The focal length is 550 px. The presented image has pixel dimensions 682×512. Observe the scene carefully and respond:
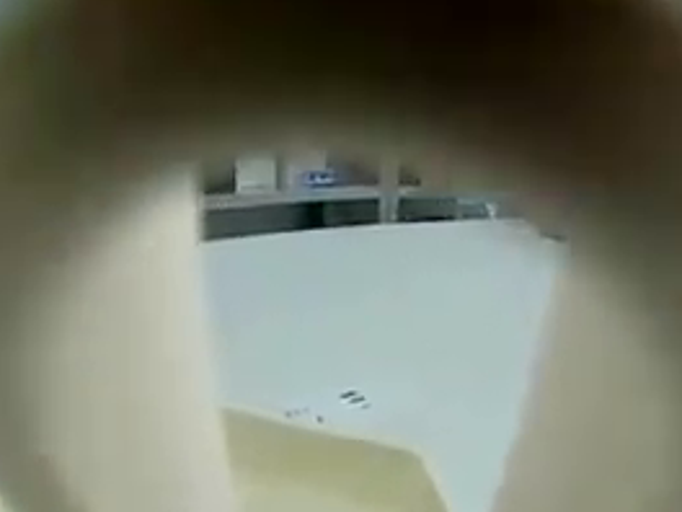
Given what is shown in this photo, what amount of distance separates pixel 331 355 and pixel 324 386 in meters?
0.057

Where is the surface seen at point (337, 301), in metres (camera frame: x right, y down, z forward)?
(-0.004, 0.045, 0.549)

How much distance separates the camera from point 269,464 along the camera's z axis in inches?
9.38

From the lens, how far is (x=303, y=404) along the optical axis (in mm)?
332

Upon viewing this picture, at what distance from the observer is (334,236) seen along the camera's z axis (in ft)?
2.993

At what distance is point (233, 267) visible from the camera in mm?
684

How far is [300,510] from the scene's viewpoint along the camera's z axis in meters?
0.215

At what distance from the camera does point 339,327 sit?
477 mm

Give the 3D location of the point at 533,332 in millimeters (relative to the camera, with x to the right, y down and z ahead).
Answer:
(181, 65, 489)

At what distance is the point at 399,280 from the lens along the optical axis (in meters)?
0.643

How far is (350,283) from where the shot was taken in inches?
24.32

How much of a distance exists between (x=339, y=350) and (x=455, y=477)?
0.179 meters

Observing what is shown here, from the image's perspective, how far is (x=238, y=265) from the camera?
27.43 inches

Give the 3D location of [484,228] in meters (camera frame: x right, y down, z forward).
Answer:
(0.290, -0.063, 1.094)
